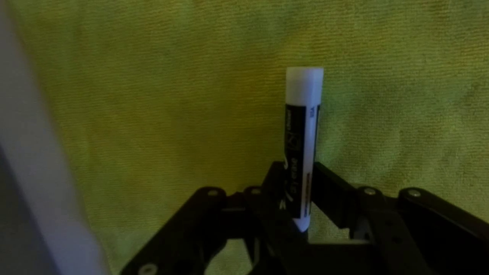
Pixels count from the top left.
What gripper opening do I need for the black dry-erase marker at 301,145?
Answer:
About 1.7 cm
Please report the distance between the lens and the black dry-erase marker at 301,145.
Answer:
About 14.7 cm
